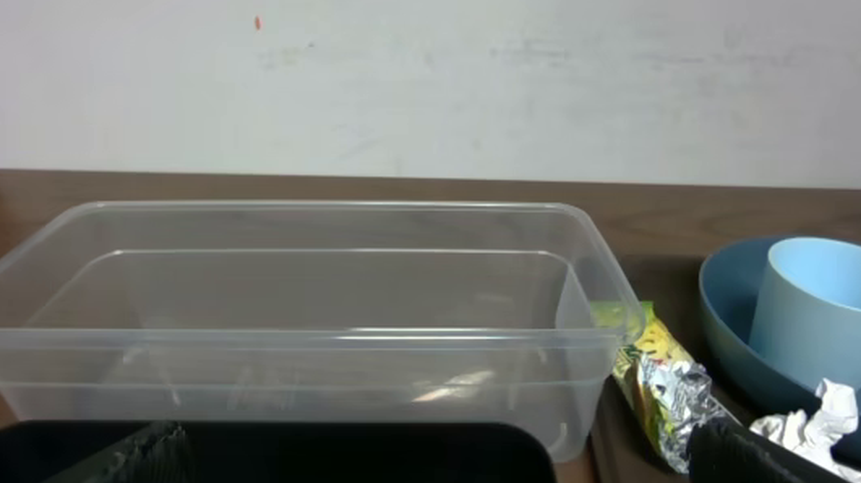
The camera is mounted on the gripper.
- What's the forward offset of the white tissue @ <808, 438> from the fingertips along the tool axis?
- Still 107 mm.
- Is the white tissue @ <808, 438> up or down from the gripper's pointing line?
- Shift down.
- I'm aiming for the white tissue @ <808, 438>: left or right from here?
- Hmm, right.
